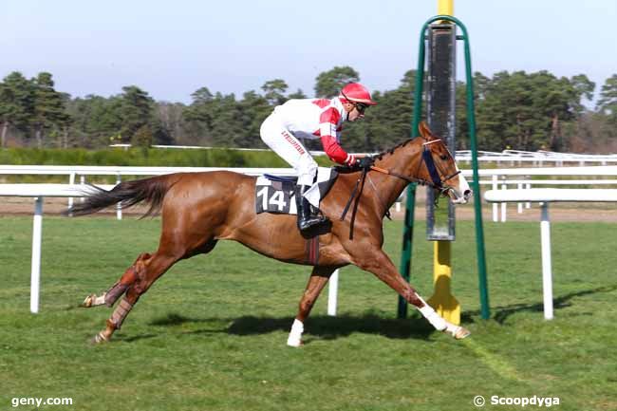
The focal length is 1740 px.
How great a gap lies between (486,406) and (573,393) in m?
0.76

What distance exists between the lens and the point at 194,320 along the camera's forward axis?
1481cm

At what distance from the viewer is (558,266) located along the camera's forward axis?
21738 mm

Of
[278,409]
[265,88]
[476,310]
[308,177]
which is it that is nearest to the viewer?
[278,409]

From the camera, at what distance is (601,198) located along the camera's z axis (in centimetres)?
1457

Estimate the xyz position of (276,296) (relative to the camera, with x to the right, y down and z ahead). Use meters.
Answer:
(-0.32, 0.92, 17.61)

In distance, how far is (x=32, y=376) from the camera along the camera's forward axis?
1088 centimetres

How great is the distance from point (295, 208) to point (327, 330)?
1.51 m

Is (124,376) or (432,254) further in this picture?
(432,254)

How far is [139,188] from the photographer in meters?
13.7

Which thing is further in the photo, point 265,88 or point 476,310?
point 265,88

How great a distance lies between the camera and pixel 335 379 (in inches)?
429

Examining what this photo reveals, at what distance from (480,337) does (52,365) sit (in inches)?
141

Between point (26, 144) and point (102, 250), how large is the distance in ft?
156

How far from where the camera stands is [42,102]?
3064 inches

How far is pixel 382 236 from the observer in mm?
13188

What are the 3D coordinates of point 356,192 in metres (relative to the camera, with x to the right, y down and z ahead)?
(0.36, -0.10, 13.21)

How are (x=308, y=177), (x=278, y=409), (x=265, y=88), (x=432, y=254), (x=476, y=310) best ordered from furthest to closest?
(x=265, y=88) > (x=432, y=254) > (x=476, y=310) > (x=308, y=177) > (x=278, y=409)

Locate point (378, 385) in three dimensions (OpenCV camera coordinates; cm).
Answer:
(43, 110, 1062)

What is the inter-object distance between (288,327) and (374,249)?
66.2 inches

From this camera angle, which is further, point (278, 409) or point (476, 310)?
point (476, 310)

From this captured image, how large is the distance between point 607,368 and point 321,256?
2.75 m

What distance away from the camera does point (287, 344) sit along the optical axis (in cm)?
1297
